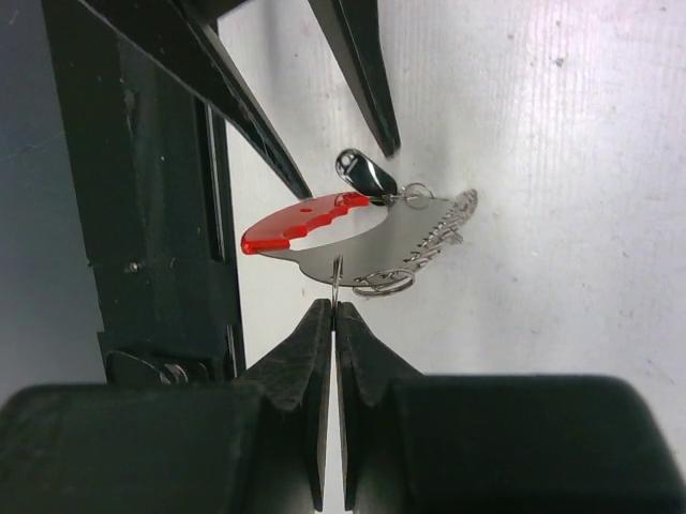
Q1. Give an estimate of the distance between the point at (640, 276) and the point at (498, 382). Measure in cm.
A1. The point at (640, 276) and the point at (498, 382) are 27.5 cm apart.

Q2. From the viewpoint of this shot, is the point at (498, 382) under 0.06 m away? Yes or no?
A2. Yes

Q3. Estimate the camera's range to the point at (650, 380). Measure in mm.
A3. The camera sees the point at (650, 380) at a depth of 263 mm.

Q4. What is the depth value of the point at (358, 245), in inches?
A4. In this image, the depth of the point at (358, 245) is roughly 6.2 in.

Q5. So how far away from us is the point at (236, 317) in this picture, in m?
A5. The camera is separated from the point at (236, 317) by 0.357 m.

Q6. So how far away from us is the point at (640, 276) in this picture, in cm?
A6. The point at (640, 276) has a depth from the camera of 25.1 cm.

